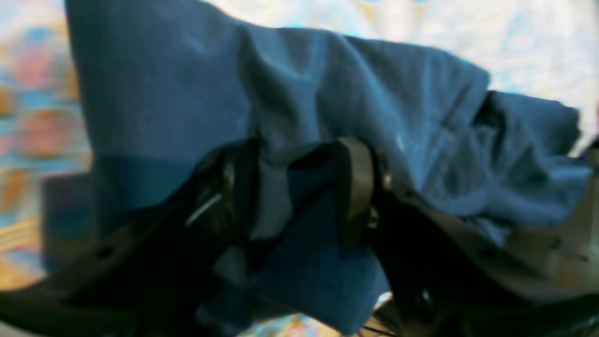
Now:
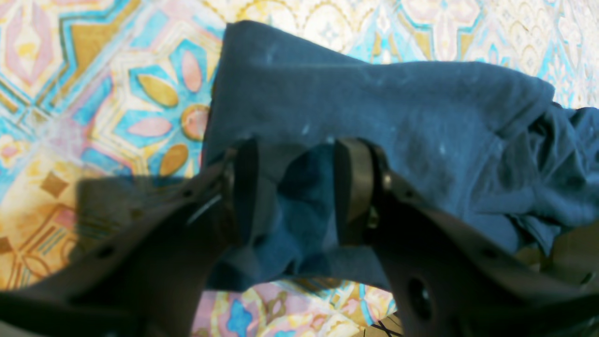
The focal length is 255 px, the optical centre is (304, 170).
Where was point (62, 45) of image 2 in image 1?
out of view
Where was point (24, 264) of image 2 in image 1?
out of view
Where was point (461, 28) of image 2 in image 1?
out of view
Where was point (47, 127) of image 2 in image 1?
out of view
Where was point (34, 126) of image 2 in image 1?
out of view
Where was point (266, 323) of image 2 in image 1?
out of view
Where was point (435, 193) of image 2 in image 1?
hidden
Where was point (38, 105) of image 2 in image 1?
out of view
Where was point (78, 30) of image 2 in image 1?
out of view
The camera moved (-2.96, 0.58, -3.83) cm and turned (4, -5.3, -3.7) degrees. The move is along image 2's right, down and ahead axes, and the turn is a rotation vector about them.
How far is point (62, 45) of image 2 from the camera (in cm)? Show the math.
Match in image 1: out of view, so can't triangulate
Depth by eye ≈ 10.2 cm
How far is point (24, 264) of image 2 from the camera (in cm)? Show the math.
Match in image 1: out of view, so can't triangulate
Depth by eye ≈ 10.2 cm
